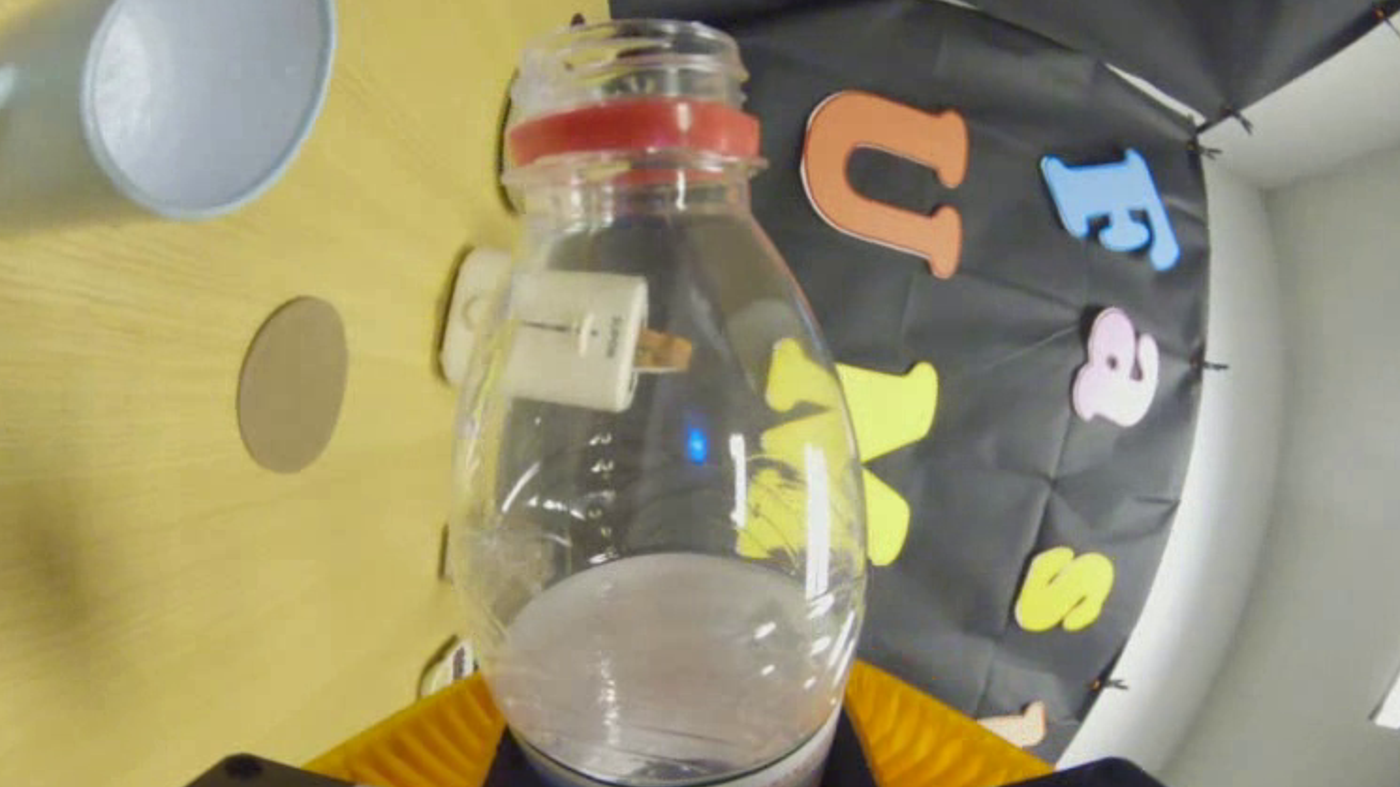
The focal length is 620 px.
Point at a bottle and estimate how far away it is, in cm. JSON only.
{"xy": [656, 466], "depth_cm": 7.4}
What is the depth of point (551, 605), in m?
0.08
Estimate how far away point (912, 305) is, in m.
0.91
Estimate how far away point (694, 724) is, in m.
0.08
